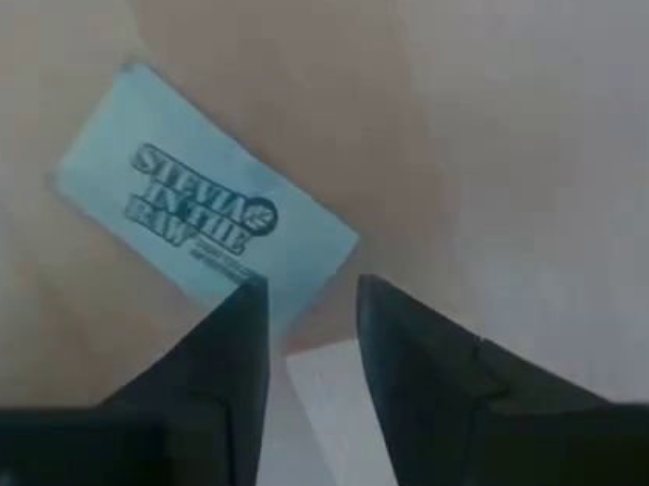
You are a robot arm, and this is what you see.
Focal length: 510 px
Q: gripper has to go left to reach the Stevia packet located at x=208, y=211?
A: yes
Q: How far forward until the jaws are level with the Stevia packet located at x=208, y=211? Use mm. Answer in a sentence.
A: Moving straight along its axis, the tool tip reaches the level of the Stevia packet located at x=208, y=211 after 9 mm.
